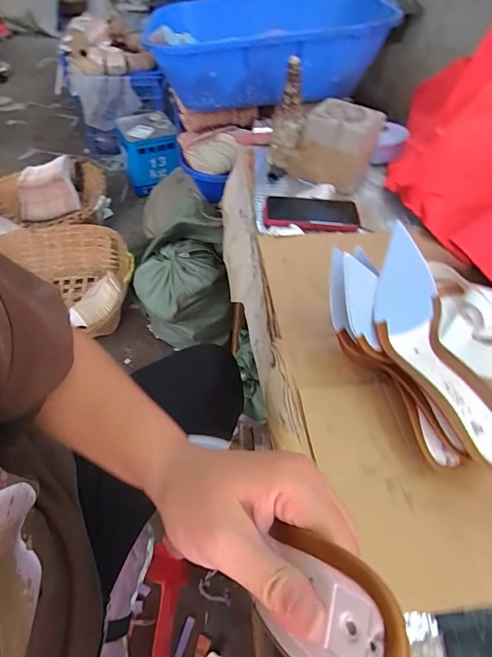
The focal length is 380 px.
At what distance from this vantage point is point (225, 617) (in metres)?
0.892

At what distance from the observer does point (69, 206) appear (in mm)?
1906

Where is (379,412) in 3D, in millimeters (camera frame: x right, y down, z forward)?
(148, 93, 438)

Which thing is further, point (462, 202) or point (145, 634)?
point (145, 634)

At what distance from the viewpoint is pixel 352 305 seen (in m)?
0.411

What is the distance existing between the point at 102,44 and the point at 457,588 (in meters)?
2.677

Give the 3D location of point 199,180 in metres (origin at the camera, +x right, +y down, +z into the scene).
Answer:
(-0.134, -0.416, 1.078)

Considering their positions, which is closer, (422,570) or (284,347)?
(422,570)

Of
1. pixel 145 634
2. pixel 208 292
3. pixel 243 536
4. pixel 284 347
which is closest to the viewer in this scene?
pixel 243 536

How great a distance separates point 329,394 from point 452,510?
0.157 meters

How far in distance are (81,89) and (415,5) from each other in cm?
159.3

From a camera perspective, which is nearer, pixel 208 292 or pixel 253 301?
pixel 253 301

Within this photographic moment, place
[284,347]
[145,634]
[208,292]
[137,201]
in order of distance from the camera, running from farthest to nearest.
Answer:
1. [137,201]
2. [208,292]
3. [145,634]
4. [284,347]

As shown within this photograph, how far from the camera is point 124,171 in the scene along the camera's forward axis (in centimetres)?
219.2

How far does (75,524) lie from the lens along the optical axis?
41.8 cm

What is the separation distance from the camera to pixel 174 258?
1.173 m

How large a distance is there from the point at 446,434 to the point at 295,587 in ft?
0.916

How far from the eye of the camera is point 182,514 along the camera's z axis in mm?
193

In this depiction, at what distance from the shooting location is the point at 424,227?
64.9 cm

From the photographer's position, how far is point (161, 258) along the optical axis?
4.050 ft

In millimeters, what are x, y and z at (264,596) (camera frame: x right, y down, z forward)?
(7, 116, 167)

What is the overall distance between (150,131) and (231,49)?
4.215 feet

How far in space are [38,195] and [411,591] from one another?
2.124 m
